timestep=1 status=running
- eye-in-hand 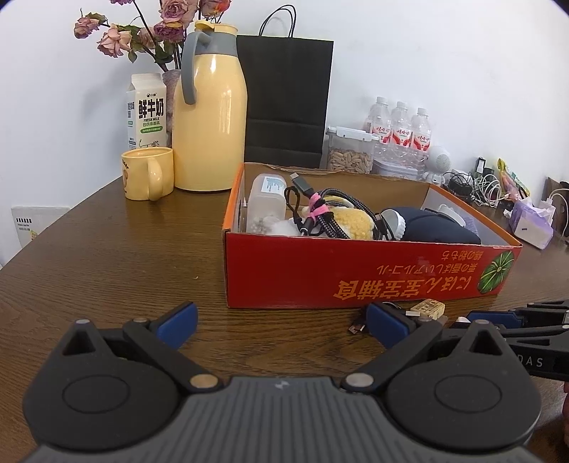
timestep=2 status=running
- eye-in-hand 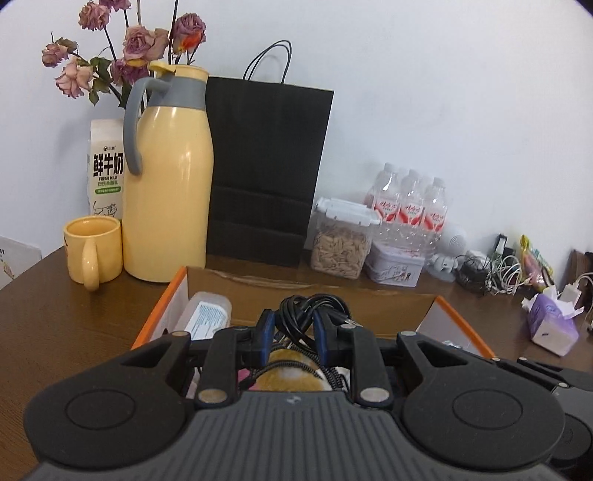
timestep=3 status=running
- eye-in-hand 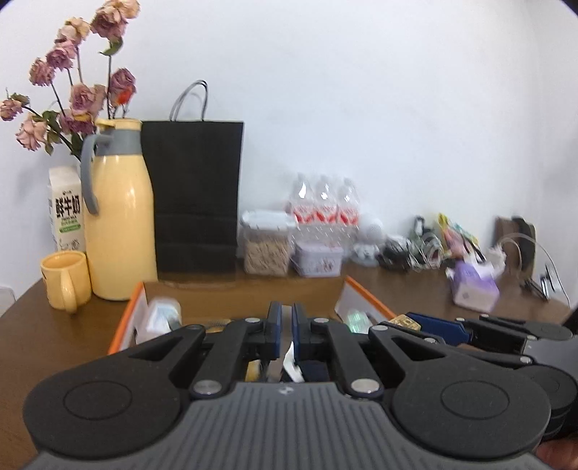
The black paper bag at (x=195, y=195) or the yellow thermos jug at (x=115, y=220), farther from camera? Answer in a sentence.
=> Measured from the camera, the farther of the black paper bag at (x=195, y=195) and the yellow thermos jug at (x=115, y=220) is the black paper bag.
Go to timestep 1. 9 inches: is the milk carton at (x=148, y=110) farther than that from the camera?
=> Yes.
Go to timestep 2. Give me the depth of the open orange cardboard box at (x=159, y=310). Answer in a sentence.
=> The open orange cardboard box at (x=159, y=310) sits 8.3 inches from the camera.
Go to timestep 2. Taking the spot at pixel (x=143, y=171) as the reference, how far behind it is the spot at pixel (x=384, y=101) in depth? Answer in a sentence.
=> Measured from the camera, the spot at pixel (x=384, y=101) sits behind the spot at pixel (x=143, y=171) by 8.3 inches.
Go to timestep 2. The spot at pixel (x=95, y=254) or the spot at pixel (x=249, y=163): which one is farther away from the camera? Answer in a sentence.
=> When the spot at pixel (x=95, y=254) and the spot at pixel (x=249, y=163) are compared by camera distance, the farther is the spot at pixel (x=249, y=163).
